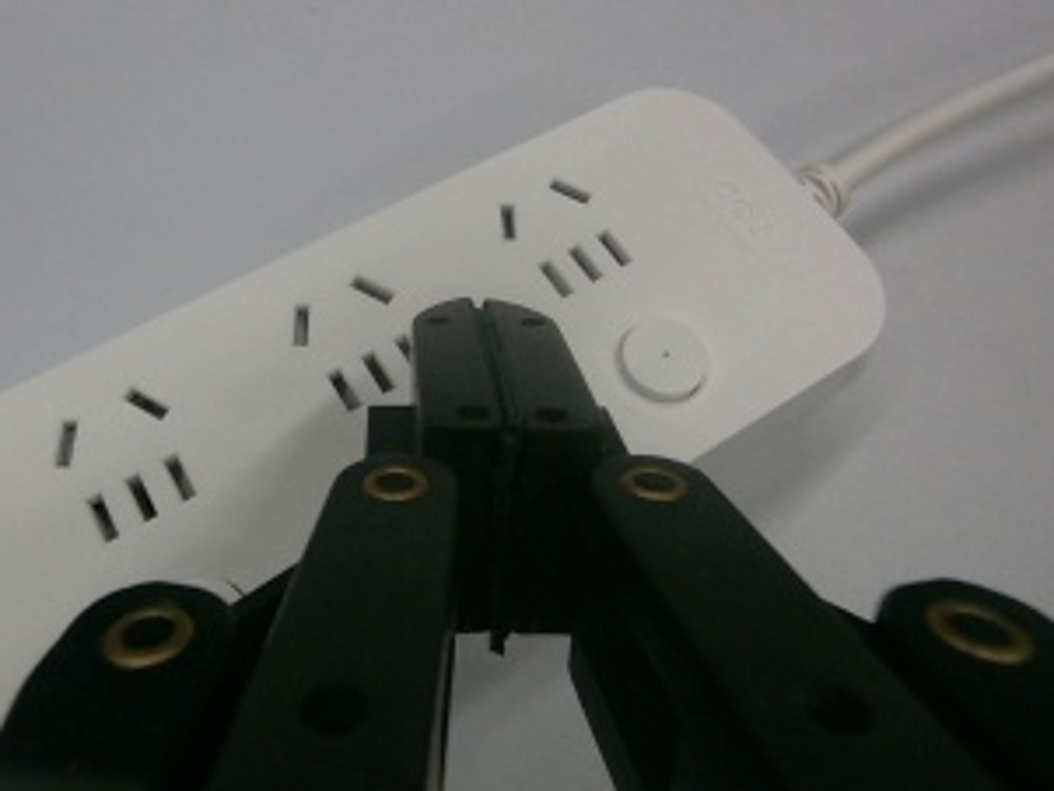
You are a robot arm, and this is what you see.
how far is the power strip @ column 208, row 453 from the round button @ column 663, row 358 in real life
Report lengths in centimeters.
7.7 centimeters

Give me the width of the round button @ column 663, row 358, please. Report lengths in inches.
0.6 inches

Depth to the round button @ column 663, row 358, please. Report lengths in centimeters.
12.9 centimeters

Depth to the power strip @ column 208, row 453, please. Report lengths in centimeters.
12.1 centimeters

